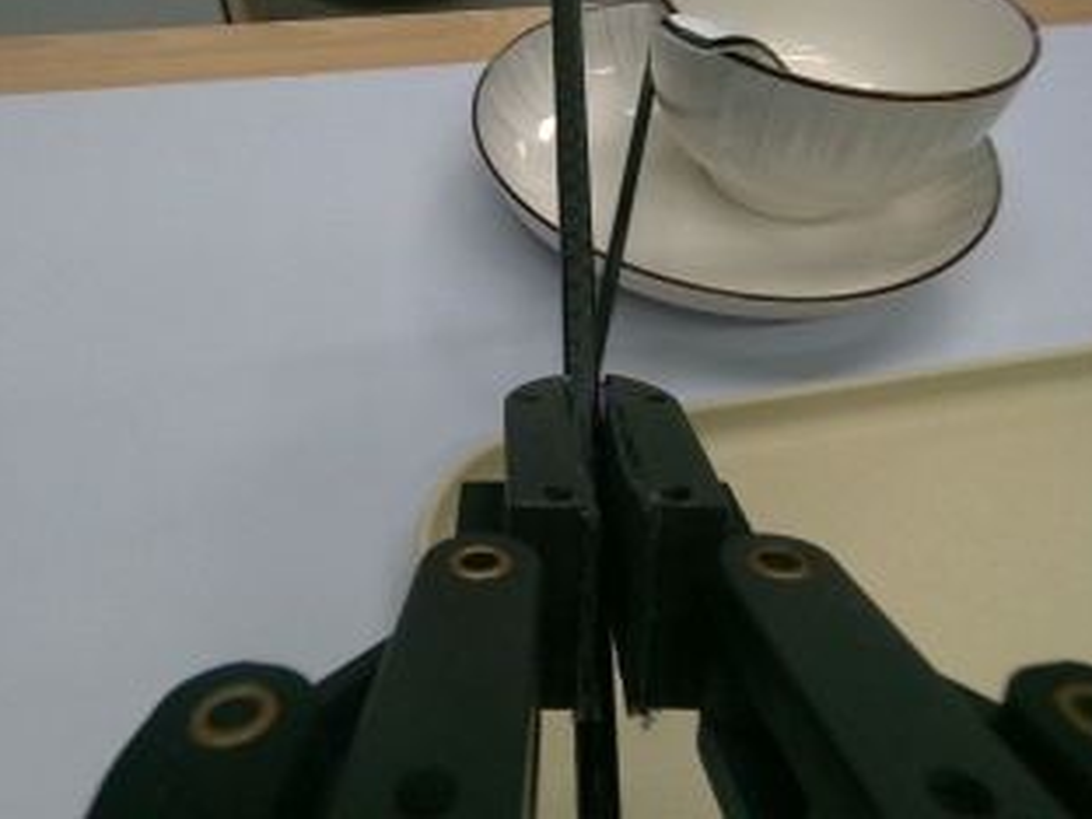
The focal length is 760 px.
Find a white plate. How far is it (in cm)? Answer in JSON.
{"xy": [743, 271], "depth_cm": 25.0}
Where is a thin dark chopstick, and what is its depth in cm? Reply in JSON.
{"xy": [572, 190], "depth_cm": 11.8}
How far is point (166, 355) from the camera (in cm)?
23.0
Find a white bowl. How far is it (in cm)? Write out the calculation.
Location: (848, 99)
Edges: (659, 99), (1009, 99)
Span in pixels = 1009 − 659 = 350 px
Physical span ≈ 9.7 cm
Depth = focal length × physical span / span in pixels = 760 × 9.7 / 350 = 21.1 cm
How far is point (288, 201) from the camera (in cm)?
27.8
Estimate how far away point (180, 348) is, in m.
0.23
